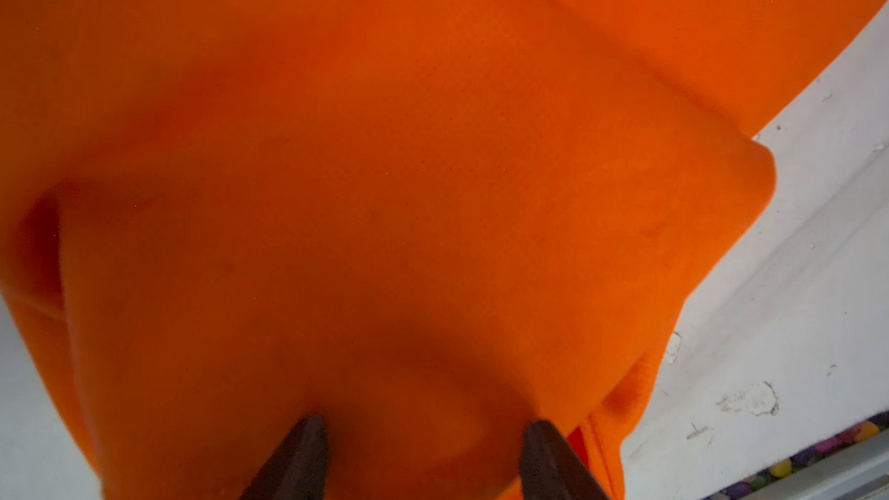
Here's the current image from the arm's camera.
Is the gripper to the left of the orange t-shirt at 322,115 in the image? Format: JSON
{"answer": false}

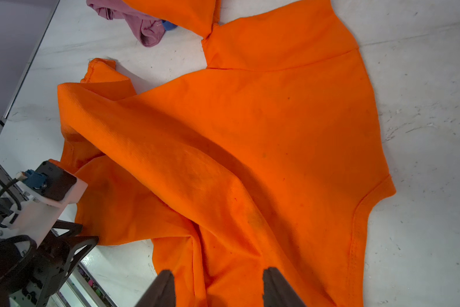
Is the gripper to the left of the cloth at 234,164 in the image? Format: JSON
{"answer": true}

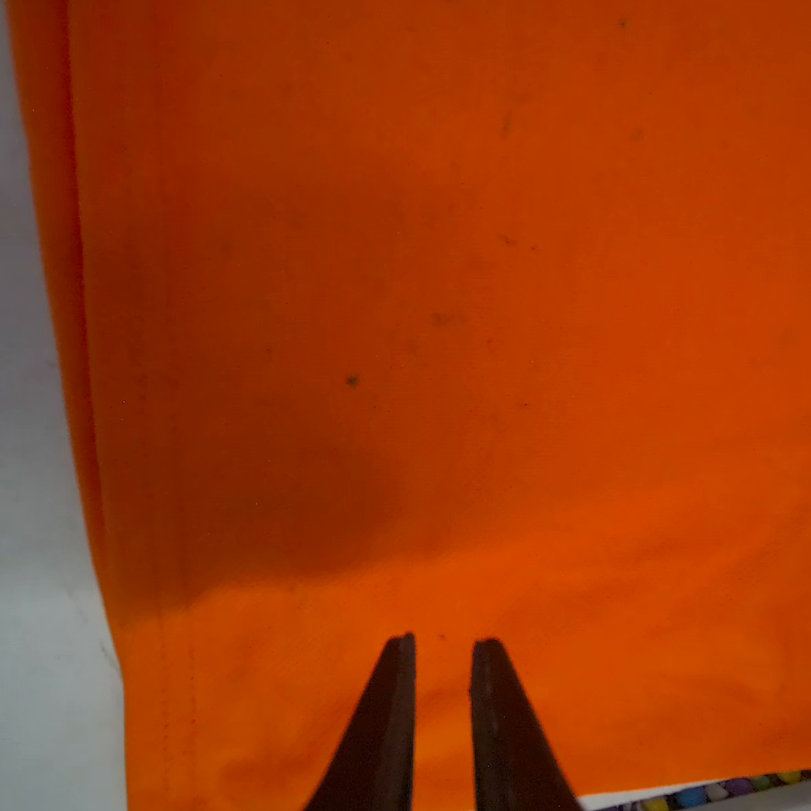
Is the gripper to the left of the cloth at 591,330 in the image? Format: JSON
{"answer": true}

